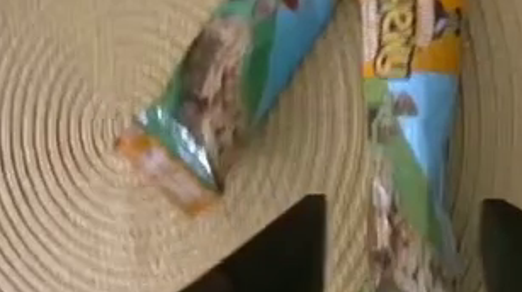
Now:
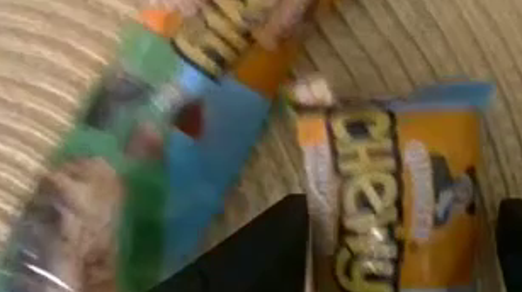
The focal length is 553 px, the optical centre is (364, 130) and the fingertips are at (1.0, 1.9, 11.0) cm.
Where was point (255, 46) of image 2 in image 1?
out of view
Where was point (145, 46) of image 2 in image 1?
out of view
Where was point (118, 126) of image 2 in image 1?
out of view
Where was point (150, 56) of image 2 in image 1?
out of view
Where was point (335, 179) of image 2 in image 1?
[378, 16]
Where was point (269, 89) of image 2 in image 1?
out of view
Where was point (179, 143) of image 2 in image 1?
[283, 11]
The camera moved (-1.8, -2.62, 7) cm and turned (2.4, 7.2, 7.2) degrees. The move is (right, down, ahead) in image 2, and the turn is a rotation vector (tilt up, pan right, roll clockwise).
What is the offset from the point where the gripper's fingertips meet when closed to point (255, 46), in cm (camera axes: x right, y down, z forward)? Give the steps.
Match in image 1: out of view, so can't triangulate
Depth ≈ 10.5 cm
Right of the camera = (x − centre x) × depth / focal length = (255 − 364) × 10.5 / 553 = -2.1 cm
Down from the camera = (y − centre y) × depth / focal length = (46 − 130) × 10.5 / 553 = -1.6 cm
Offset = (right, down, depth) − fingertips = (-2.1, -1.6, 10.5) − (1.0, 1.9, 11.0) = (-3.1, -3.5, -0.5) cm
Between the fingers? no
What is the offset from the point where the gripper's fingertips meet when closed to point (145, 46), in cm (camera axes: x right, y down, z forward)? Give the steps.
Match in image 1: out of view, so can't triangulate
Depth ≈ 10.4 cm
Right of the camera = (x − centre x) × depth / focal length = (145 − 364) × 10.4 / 553 = -4.1 cm
Down from the camera = (y − centre y) × depth / focal length = (46 − 130) × 10.4 / 553 = -1.6 cm
Offset = (right, down, depth) − fingertips = (-4.1, -1.6, 10.4) − (1.0, 1.9, 11.0) = (-5.1, -3.5, -0.6) cm
Between the fingers? no
